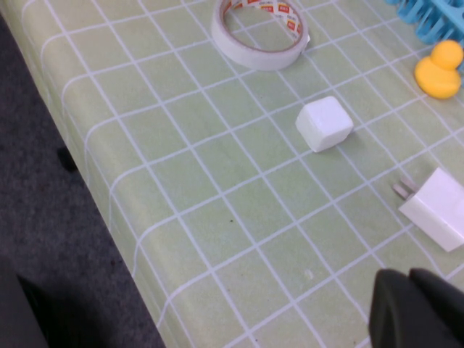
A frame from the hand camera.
Assess: is the cube near 324,123 too wide for a finger spread of 70 mm? Yes or no?
=> No
in the frame, does the white charger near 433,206 sit left or right of the white tape roll?
=> Right
in this photo, which way does the white tape roll have to slide to end up at the yellow rubber duck: right or left?
=> Right
From the cube near 324,123, is the white charger down or up in the frame?
=> Down
From the camera's view, to reach the yellow rubber duck, which way must the cube near 324,123 travel horizontally?
=> Right
In the image, is the white tape roll down or up with respect to the white charger?
=> Up
Quick one: in the image, is the white charger down or up from the yellow rubber duck?
=> Down
